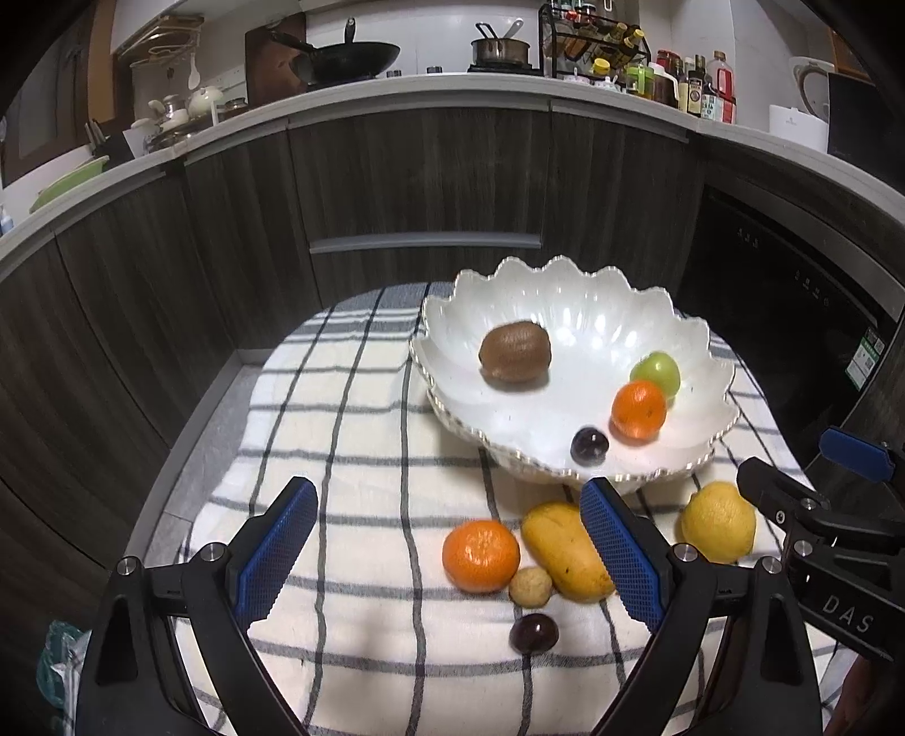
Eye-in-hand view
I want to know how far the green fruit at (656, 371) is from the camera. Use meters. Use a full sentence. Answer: The green fruit at (656, 371) lies at roughly 0.257 m from the camera.
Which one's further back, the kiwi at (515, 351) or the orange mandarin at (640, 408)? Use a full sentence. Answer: Checking the kiwi at (515, 351) against the orange mandarin at (640, 408), the farther from the camera turns out to be the kiwi.
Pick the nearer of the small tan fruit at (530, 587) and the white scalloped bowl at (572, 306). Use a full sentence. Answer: Between the small tan fruit at (530, 587) and the white scalloped bowl at (572, 306), the one more in the foreground is the small tan fruit.
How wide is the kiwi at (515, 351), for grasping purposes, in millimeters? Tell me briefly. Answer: Measured across, the kiwi at (515, 351) comes to 62 mm.
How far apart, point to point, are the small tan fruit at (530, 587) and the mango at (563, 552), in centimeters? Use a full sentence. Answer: Measured point to point, the small tan fruit at (530, 587) and the mango at (563, 552) are 2.8 cm apart.
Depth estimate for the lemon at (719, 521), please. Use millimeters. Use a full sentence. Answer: The camera sees the lemon at (719, 521) at a depth of 159 mm.
